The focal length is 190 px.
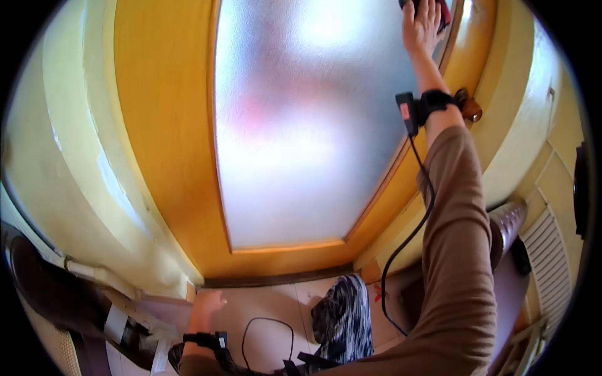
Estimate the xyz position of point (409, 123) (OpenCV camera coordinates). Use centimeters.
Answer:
(17.5, -10.2, 24.5)

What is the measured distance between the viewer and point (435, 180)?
201 mm

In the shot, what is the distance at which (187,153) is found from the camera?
0.32 m

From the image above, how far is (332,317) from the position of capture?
464mm

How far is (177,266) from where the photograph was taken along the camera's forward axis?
56.0 cm

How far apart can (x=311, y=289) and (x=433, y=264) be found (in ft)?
2.78

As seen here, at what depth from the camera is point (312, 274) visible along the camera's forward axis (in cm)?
91.5

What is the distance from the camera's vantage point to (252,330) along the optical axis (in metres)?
0.59

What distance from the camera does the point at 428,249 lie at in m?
0.19

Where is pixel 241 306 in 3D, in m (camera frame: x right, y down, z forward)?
(-0.229, 0.501, 0.701)

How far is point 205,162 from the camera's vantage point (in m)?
0.34

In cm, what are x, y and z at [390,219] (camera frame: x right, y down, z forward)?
(39.9, 12.4, 73.1)

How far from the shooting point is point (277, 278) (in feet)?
2.81
